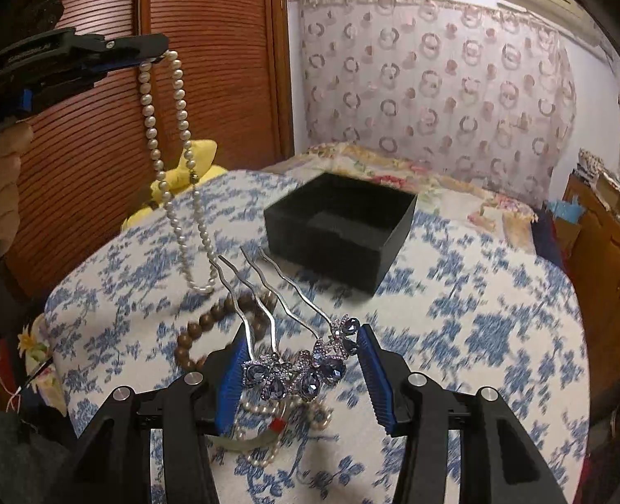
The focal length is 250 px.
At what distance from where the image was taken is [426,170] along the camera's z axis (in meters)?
1.250

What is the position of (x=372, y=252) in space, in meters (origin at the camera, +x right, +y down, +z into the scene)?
(0.051, 0.000, 0.203)

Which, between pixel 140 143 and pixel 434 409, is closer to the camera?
pixel 434 409

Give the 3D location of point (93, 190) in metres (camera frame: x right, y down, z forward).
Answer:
(-0.718, -0.221, 0.596)

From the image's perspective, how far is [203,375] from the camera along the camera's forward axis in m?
0.074

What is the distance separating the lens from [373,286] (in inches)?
8.86

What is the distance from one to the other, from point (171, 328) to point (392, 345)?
0.200m

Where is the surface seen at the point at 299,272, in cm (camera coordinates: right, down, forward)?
(-1.1, 2.2, 26.2)

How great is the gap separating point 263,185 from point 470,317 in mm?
383

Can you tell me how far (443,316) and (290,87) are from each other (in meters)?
2.276

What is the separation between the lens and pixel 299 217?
311mm

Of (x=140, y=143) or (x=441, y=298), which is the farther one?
(x=140, y=143)

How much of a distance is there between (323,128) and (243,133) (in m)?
1.251

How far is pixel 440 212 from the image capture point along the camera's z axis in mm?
924

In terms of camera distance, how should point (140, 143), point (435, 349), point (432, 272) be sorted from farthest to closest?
point (140, 143)
point (432, 272)
point (435, 349)

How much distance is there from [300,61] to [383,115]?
90.1 cm

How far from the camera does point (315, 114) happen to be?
6.836 ft

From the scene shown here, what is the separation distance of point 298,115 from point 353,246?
7.530ft

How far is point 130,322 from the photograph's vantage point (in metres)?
0.210

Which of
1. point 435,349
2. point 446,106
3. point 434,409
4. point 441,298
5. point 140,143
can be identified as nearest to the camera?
point 434,409

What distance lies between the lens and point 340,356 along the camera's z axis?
109 mm

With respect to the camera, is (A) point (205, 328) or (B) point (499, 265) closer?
(A) point (205, 328)

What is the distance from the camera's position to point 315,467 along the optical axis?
11.8 cm
